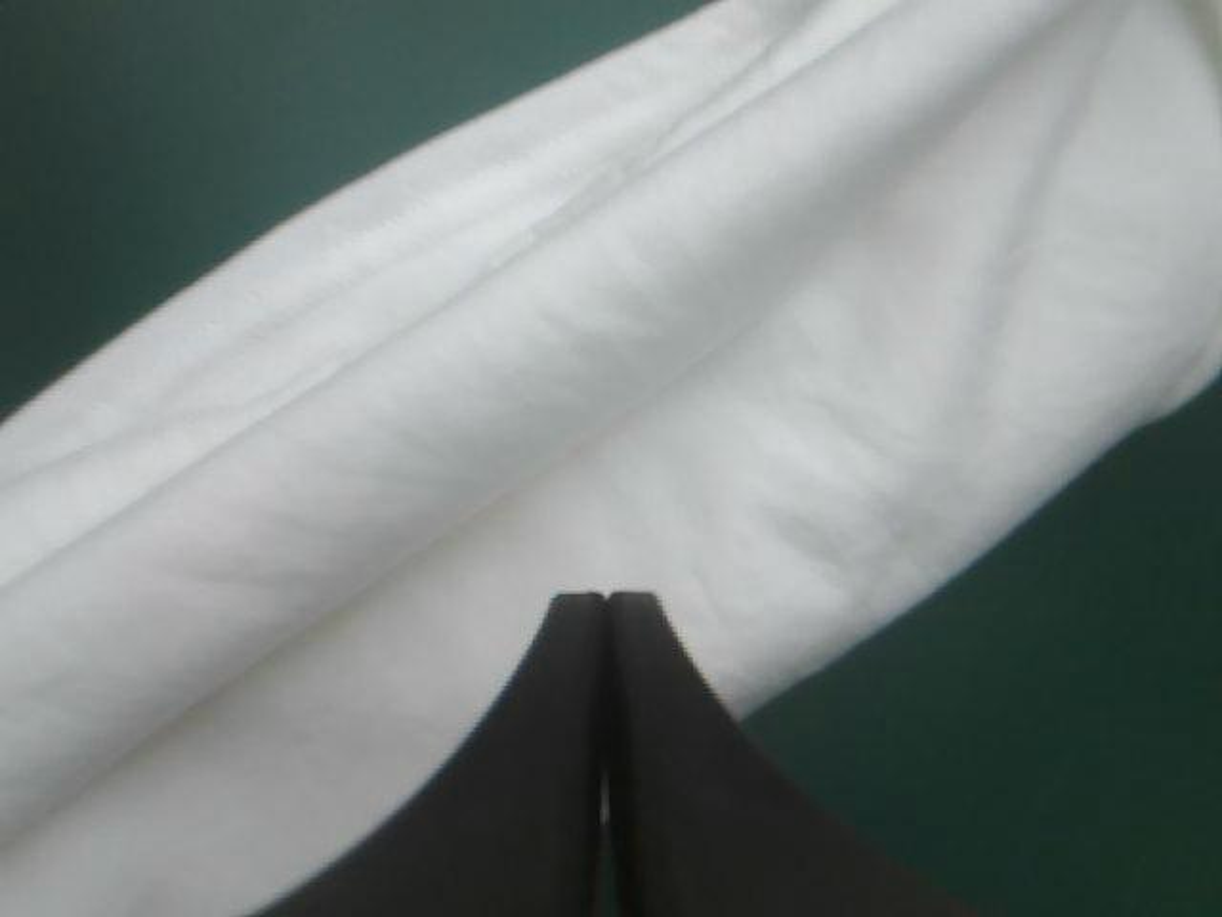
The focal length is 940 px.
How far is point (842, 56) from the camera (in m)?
0.189
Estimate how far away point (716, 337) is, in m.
0.198
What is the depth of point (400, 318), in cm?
20.0
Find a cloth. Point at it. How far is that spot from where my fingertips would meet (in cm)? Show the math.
Where the fingertips would meet: pixel (615, 659), depth: about 12.0 cm
Cloth: pixel (739, 325), depth: about 20.0 cm
Forward = object depth - fingertip depth = 20.0 - 12.0 = 8.0 cm
Right of the fingertips: about 2.7 cm
Down from the fingertips: about -5.0 cm
Straight-line distance = sqrt(forward^2 + right^2 + down^2) = sqrt(8.0^2 + 2.7^2 + (-5.0)^2) = 9.8 cm
